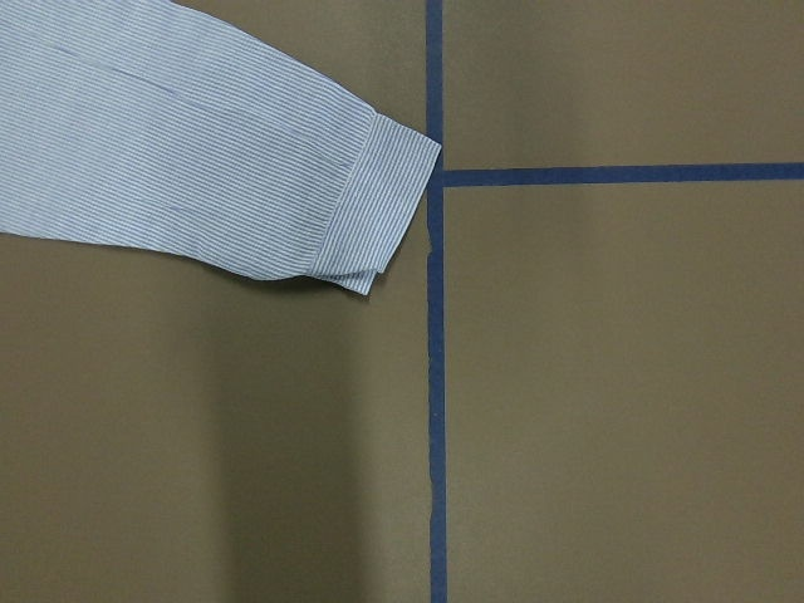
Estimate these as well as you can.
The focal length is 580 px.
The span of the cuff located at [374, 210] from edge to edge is 43 millimeters.
